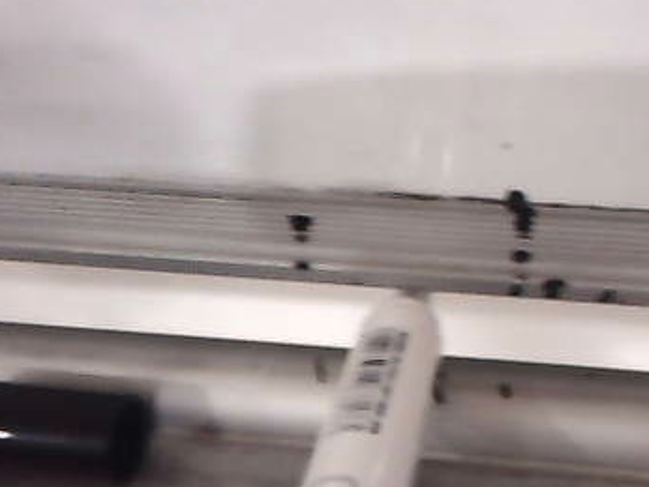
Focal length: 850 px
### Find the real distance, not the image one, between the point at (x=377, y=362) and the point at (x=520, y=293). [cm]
about 2.7 cm

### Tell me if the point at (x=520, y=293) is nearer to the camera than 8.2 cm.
no

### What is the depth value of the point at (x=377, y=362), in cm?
about 13.4 cm

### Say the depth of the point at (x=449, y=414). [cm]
about 14.4 cm

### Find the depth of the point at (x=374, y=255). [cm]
about 14.3 cm

